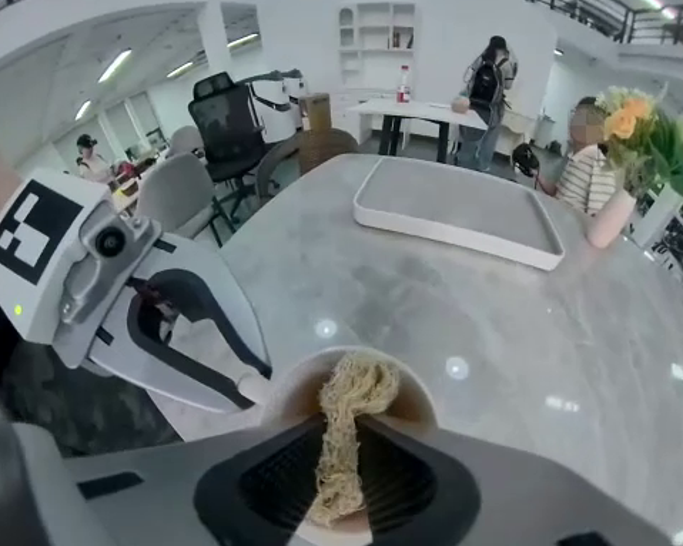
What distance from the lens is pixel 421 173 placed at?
15.30 inches

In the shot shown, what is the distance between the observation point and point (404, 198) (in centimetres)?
33.0

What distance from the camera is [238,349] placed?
108 millimetres

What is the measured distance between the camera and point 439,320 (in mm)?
203

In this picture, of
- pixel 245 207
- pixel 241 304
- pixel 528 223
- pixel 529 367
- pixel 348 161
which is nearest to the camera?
pixel 241 304

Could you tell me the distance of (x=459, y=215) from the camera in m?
0.305

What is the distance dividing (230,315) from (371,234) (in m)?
0.227

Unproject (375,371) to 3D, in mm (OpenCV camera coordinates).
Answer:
(18, 52, 106)

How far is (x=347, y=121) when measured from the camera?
256.4 centimetres

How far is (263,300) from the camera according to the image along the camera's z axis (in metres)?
0.238

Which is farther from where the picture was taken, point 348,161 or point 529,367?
point 348,161

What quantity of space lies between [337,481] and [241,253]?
0.294 metres

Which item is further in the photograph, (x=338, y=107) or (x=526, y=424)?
(x=338, y=107)

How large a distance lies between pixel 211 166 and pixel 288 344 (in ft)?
6.284

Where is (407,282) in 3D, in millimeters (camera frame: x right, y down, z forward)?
(74, 10, 238)

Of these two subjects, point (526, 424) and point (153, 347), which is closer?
point (153, 347)

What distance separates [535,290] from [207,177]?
3.705 ft

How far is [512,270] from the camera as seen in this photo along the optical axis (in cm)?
24.1

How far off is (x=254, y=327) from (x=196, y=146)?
86.59 inches

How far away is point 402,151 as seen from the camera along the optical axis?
233.4 cm

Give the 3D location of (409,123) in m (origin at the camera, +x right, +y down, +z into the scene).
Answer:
(0.855, -1.947, 2.480)

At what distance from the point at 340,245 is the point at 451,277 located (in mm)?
145

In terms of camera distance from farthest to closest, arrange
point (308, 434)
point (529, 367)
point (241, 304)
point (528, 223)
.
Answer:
1. point (528, 223)
2. point (529, 367)
3. point (241, 304)
4. point (308, 434)
